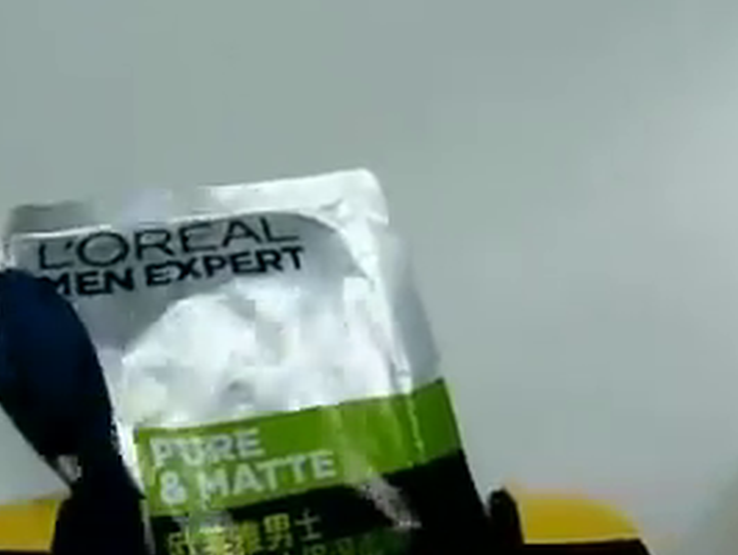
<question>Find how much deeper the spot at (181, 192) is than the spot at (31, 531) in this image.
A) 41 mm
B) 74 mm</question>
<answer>B)</answer>
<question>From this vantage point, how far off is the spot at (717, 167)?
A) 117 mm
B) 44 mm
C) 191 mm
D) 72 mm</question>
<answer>C)</answer>
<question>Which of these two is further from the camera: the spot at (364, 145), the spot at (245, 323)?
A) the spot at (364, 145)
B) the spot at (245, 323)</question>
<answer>A)</answer>
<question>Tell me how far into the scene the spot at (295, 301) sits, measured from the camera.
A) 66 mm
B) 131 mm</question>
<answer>B)</answer>
